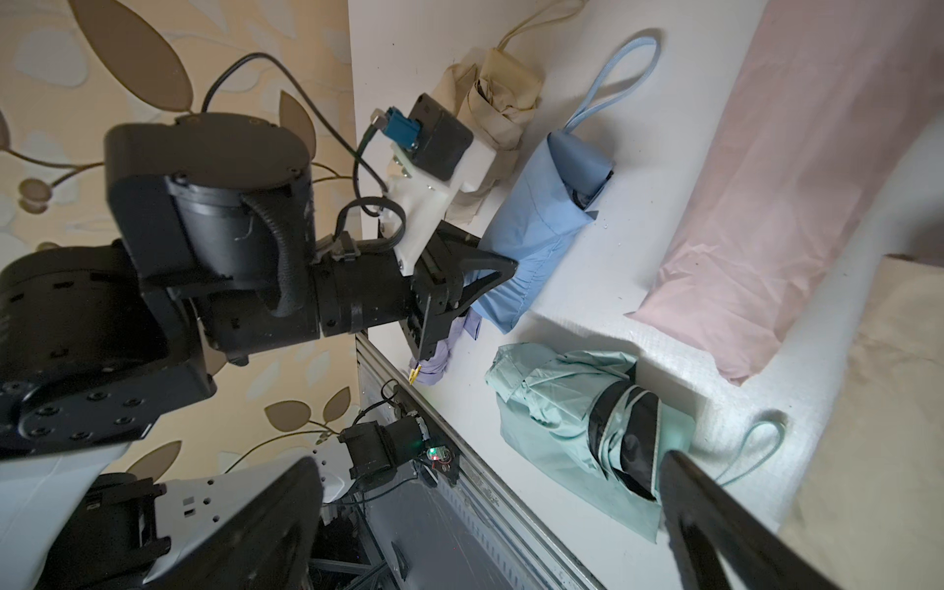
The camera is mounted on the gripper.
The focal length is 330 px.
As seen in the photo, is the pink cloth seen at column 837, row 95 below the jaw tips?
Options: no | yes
no
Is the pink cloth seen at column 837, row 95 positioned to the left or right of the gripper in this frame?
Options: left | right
right
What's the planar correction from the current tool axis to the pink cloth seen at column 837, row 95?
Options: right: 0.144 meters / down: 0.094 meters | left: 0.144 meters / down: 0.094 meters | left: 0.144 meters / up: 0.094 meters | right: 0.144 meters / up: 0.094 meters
right: 0.144 meters / up: 0.094 meters
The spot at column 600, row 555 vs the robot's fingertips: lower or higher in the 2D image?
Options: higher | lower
lower
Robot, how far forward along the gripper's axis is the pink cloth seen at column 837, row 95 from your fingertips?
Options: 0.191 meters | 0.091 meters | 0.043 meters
0.091 meters
